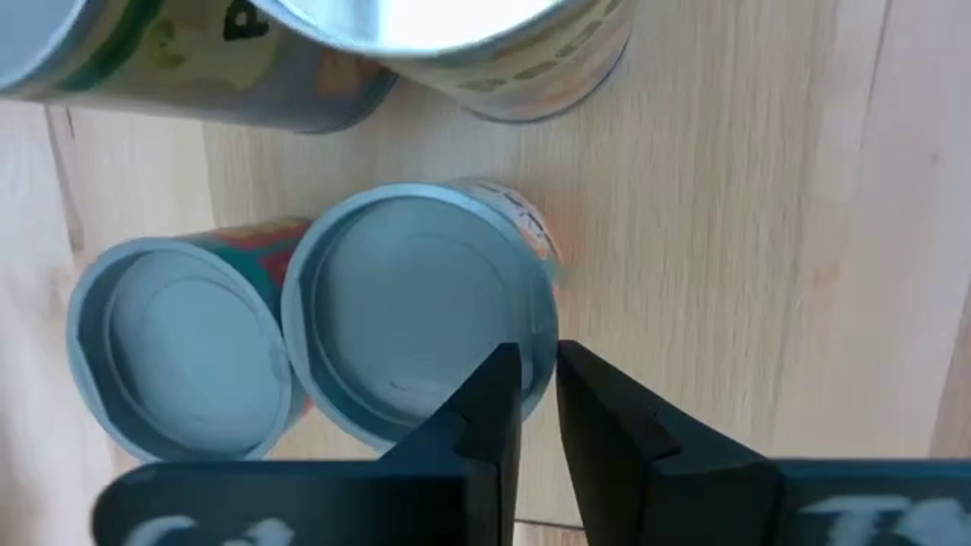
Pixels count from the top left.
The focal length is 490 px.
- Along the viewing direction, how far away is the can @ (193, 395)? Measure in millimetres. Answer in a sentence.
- Relative to the camera, the can @ (193, 395) sits at a depth of 135 millimeters.
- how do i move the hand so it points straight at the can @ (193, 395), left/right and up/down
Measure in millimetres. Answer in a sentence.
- Depth aside, aligning with the can @ (193, 395) needs a move of 92 millimeters to the left and 21 millimeters down.
